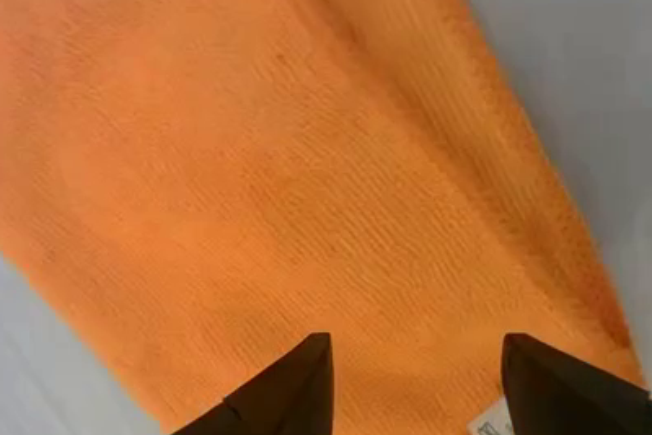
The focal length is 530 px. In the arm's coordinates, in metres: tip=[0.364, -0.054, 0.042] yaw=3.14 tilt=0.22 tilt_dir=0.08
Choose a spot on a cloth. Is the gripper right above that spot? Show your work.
Cloth: at (235, 150)
Spot straight below the gripper: (441, 296)
Offset right in the image ≈ -0.058 m
Offset up in the image ≈ 0.037 m
Image right, in the arm's axes = (cos(yaw), sin(yaw)) = (cos(3.14), sin(3.14)) = (-1.000, 0.002)
Image up, in the arm's axes = (-sin(yaw), cos(yaw)) = (-0.002, -1.000)
Move = offset right · image right + offset up · image up = -0.058 · (-1.000, 0.002) + 0.037 · (-0.002, -1.000) = (0.058, -0.037) m
Target = tip + move = (0.364, -0.054) + (0.058, -0.037) = (0.422, -0.091) m
Length of the move = √(0.058² + (-0.037)²) = 0.069 m
Lined up (within 0.02 m)? 0.069 ≥ 0.02, so no
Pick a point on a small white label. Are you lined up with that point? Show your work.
Small white label: at (489, 427)
Spot straight below the gripper: (441, 296)
Offset right in the image ≈ 0.016 m
Offset up in the image ≈ -0.042 m
Image right, in the arm's axes = (cos(yaw), sin(yaw)) = (cos(3.14), sin(3.14)) = (-1.000, 0.002)
Image up, in the arm's axes = (-sin(yaw), cos(yaw)) = (-0.002, -1.000)
Move = offset right · image right + offset up · image up = 0.016 · (-1.000, 0.002) + (-0.042) · (-0.002, -1.000) = (-0.016, 0.042) m
Target = tip + move = (0.364, -0.054) + (-0.016, 0.042) = (0.348, -0.012) m
Length of the move = √((-0.016)² + 0.042²) = 0.045 m
Lined up (within 0.02 m)? 0.045 ≥ 0.02, so no
